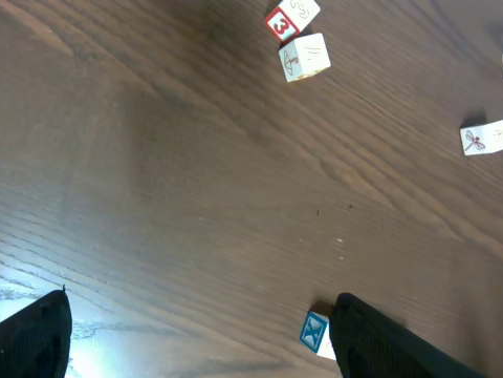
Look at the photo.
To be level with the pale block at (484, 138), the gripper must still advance 269 millimetres.
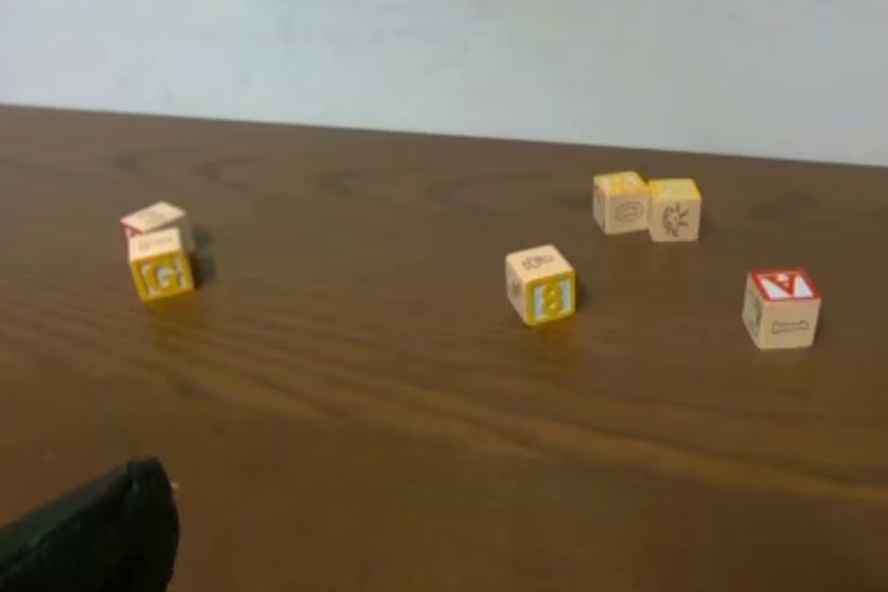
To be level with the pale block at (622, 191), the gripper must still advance 382 millimetres.
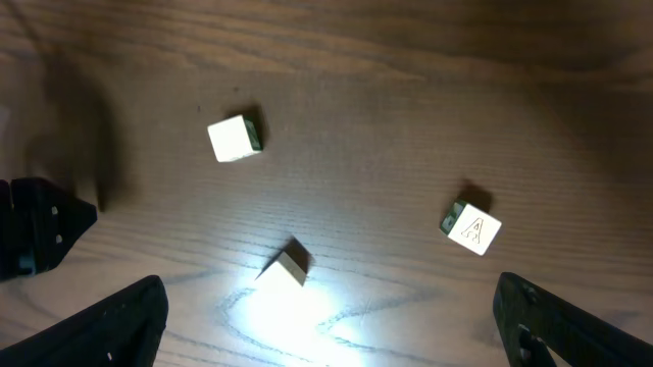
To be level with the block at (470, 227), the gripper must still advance 142 millimetres.
